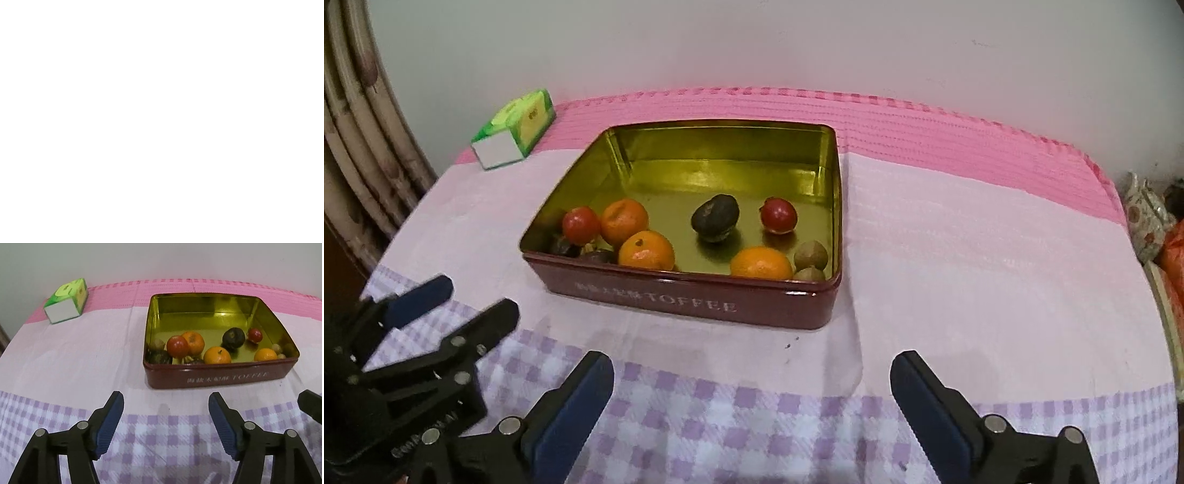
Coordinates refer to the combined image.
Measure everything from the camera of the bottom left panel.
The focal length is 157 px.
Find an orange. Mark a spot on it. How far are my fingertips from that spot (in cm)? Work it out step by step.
Where the fingertips would meet: at (165, 393), depth ≈ 13.1 cm
Orange: at (193, 342), depth ≈ 22.1 cm
Ahead = object depth − fingertip depth = 22.1 − 13.1 = 9.0 cm
Right of the fingertips ≈ 4.1 cm
Down from the fingertips ≈ -4.9 cm
Total distance = √(ahead² + right² + down²) = √(9.0² + 4.1² + (-4.9)²) = 11.0 cm
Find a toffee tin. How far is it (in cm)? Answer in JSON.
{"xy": [216, 378], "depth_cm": 18.9}
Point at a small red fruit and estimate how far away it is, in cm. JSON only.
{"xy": [255, 335], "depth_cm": 24.2}
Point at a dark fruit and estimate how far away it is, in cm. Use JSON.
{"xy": [234, 338], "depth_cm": 23.5}
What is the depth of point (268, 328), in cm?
25.9
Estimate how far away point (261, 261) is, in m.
0.37
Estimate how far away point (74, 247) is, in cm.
34.9
